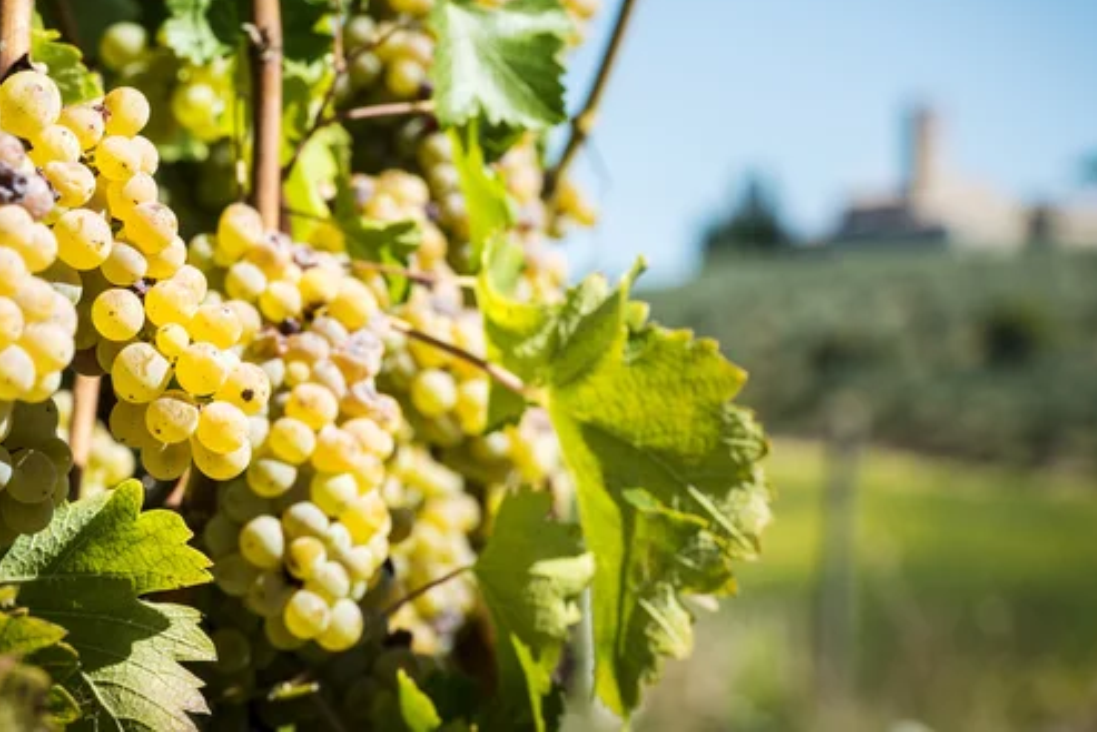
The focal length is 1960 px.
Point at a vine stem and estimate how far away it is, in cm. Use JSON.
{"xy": [463, 354], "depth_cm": 76.5}
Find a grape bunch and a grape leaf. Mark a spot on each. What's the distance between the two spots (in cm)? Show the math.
Grape bunch: pixel (305, 441), depth ≈ 68.8 cm
Grape leaf: pixel (637, 459), depth ≈ 74.2 cm
Offset in the image plane ≈ 12.0 cm
Depth offset = 74.2 - 68.8 = 5.4 cm
Total distance = √(offset in the image plane² + depth offset²) = √(12.0² + 5.4²) = 13.2 cm
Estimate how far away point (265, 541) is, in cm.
68.7
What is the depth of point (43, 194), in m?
0.565
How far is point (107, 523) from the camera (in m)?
0.617
